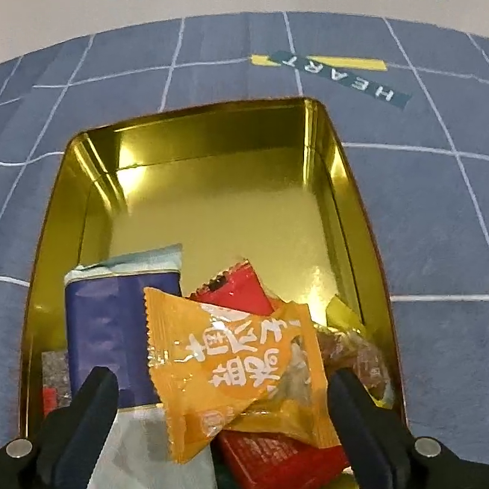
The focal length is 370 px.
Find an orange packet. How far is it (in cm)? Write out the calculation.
Position in the image: (215, 361)
Edge pixels: (152, 378), (316, 336)
Span in pixels = √((316 − 152)² + (378 − 336)²) = 169 px
Actual span ≈ 6.5 cm
Distance from the camera = focal length × actual span / span in pixels = 370 × 6.5 / 169 = 14.2 cm
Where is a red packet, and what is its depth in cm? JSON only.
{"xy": [276, 469], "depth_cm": 13.4}
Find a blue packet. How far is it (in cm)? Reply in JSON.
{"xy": [105, 309], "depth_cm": 15.5}
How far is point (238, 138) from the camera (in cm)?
25.0
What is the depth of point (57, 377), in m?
0.16
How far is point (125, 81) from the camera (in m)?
0.34
